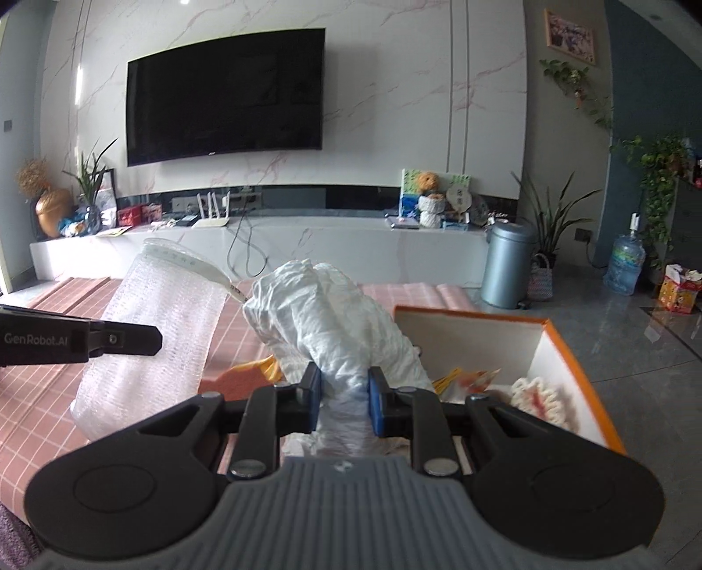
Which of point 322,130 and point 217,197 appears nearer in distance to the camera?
point 322,130

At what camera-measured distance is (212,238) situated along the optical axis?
164.0 cm

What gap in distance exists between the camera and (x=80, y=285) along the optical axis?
0.713 m

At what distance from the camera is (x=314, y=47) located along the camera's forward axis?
133.8 centimetres

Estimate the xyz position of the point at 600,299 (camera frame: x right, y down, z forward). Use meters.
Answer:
(1.613, 0.030, 1.633)

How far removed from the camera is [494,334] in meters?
0.398

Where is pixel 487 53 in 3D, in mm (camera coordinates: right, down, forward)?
(818, -1399, 1396)

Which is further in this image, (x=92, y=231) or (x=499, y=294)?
(x=92, y=231)

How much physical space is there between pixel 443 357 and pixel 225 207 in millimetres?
1666

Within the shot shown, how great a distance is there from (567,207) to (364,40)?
5.001 feet

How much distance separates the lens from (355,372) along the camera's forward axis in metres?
0.127

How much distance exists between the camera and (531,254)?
1.428m

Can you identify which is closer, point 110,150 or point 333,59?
point 333,59

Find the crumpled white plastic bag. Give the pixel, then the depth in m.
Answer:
[334,316], 0.145 m

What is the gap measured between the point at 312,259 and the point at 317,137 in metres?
0.641

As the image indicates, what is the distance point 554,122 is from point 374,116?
3.827ft

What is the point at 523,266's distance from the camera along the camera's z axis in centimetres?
144.1

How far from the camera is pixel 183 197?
71.17 inches
